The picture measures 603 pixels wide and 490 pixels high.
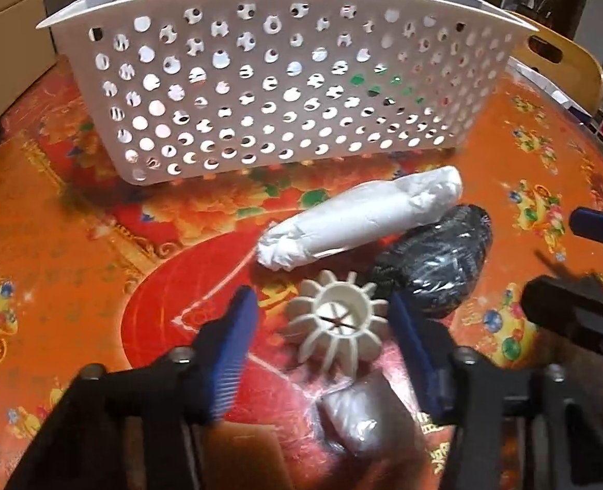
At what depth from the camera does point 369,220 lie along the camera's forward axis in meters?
0.131

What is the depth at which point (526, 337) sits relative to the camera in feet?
0.468

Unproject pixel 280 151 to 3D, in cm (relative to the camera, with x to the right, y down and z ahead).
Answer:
(-1.3, -5.5, 18.4)

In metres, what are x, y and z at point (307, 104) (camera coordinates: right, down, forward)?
(0.002, -0.075, 0.159)

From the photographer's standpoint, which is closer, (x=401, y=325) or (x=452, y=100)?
(x=401, y=325)

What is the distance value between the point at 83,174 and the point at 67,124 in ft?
0.337

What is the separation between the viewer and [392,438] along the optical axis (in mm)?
94

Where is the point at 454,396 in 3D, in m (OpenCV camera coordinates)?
(0.038, 0.040, 0.068)

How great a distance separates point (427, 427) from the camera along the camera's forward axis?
0.390 ft

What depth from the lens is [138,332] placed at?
0.139 metres

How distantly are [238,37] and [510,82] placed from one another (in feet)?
1.554

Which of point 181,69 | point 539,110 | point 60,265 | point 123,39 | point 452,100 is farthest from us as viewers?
point 539,110

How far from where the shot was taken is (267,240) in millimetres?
146

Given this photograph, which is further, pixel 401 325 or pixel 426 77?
pixel 426 77

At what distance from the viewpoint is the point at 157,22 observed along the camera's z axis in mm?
98

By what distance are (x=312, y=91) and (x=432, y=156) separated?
5.11 inches

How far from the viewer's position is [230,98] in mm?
141

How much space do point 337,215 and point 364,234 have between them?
0.015 meters

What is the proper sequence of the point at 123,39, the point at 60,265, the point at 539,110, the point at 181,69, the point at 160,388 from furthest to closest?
1. the point at 539,110
2. the point at 60,265
3. the point at 181,69
4. the point at 123,39
5. the point at 160,388

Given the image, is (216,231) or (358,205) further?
(216,231)

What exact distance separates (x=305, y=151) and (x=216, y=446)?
16.8 centimetres

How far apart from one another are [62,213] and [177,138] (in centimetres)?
10.9

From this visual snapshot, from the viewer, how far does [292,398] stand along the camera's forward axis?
128mm
